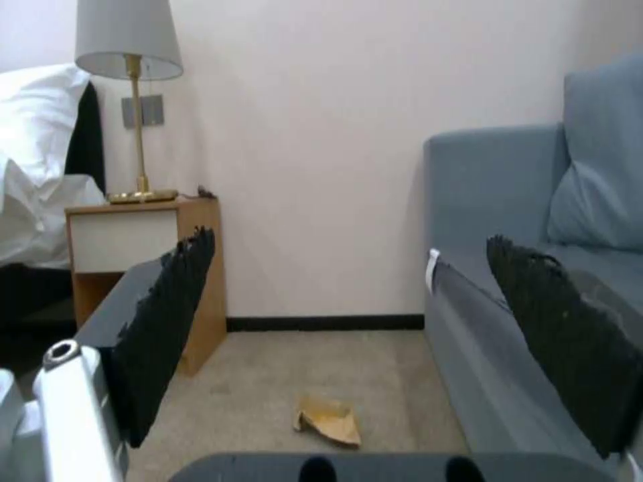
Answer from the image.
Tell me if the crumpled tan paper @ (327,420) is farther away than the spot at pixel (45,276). no
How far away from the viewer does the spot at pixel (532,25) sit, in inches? 45.6
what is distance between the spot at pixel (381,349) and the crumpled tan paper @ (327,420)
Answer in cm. 45.5
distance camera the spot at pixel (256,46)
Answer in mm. 1277
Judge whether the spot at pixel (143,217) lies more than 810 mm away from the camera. yes
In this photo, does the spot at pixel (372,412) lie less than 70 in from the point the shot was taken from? yes
